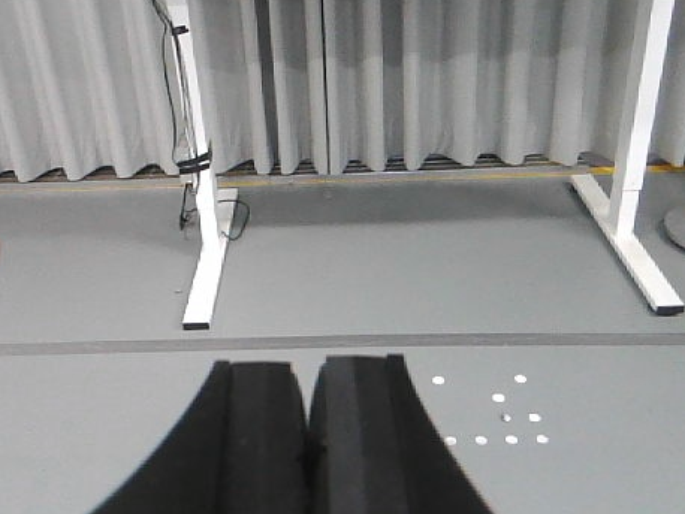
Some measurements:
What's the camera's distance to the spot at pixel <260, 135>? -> 218.2 centimeters
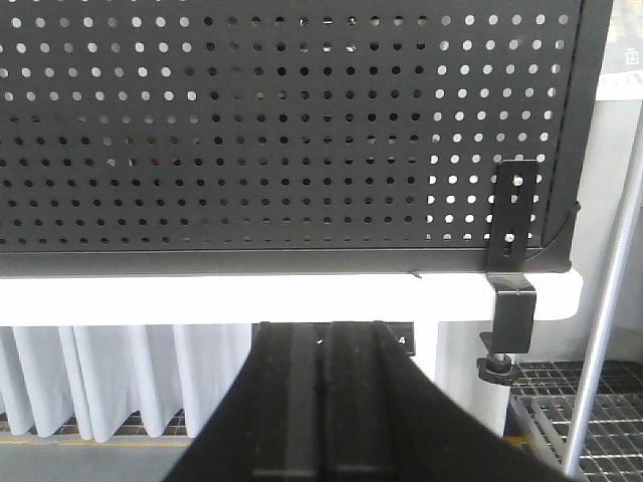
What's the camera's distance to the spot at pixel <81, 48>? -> 34.9 centimeters
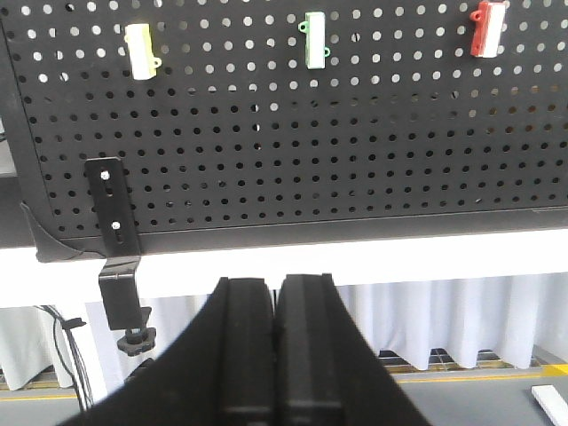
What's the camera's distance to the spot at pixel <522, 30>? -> 33.7 centimeters
